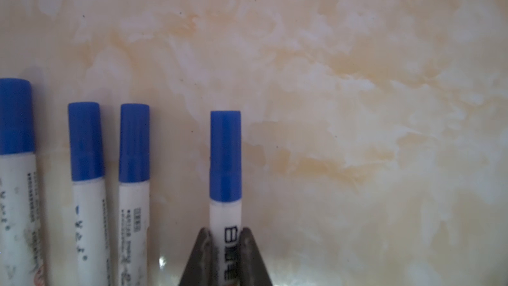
Operator: Teleop here, how wide is the blue pen cap at (133, 171) so I can set the jaws, in cm?
Robot: 1.3
Operator: How far back from the lens is the white pen at (22, 255), in cm?
Robot: 9.9
Operator: Between the blue pen cap at (133, 171) and the white pen at (22, 255), how far is it, in cm?
Robot: 6.2
Operator: Estimate depth: the blue pen cap at (133, 171). (in cm)
Robot: 9.9
